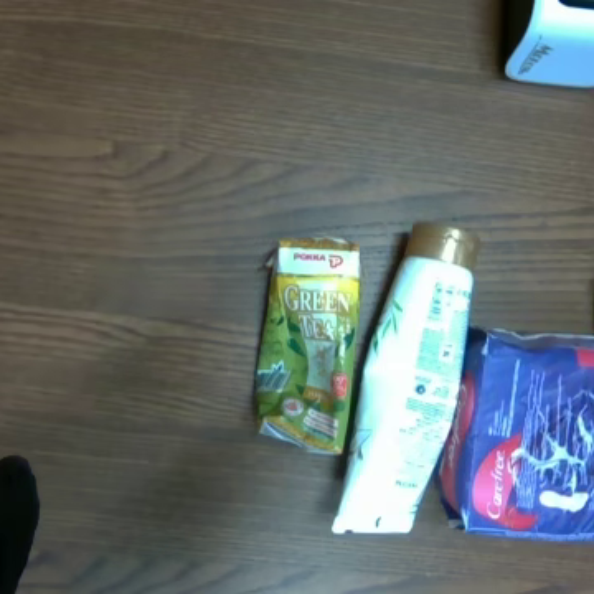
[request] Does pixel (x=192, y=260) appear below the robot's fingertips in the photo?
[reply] No.
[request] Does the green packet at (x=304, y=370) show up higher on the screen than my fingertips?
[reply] Yes.
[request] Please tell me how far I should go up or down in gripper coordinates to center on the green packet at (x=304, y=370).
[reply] 122 millimeters down.
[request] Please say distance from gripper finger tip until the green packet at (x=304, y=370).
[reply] 252 millimeters.
